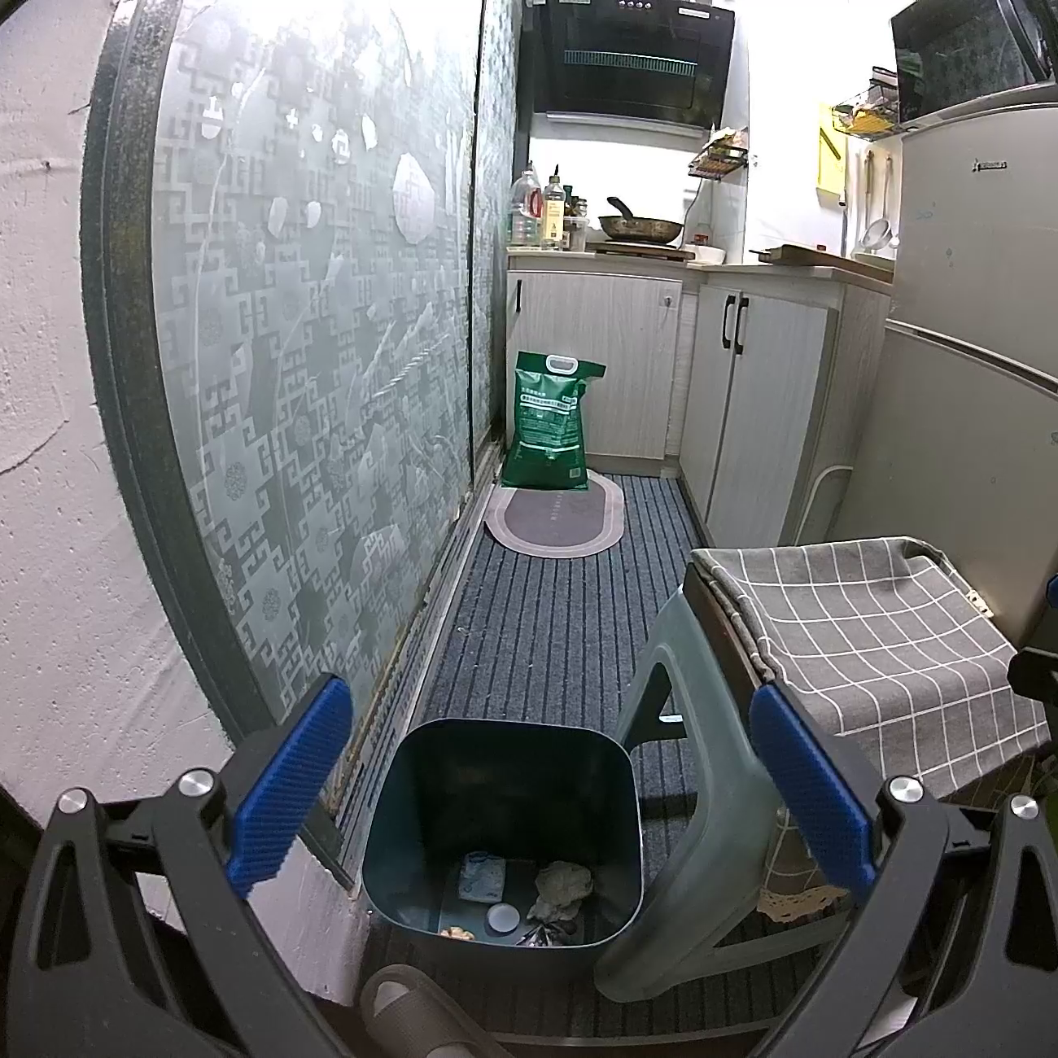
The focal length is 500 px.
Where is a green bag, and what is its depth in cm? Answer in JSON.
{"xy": [544, 456], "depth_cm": 150.7}
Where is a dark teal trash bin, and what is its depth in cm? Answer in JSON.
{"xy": [535, 795], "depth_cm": 50.9}
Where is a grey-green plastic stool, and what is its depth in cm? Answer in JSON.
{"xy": [703, 890], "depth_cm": 28.3}
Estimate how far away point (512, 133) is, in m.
1.408
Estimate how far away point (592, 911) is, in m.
0.498
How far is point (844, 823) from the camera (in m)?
0.063
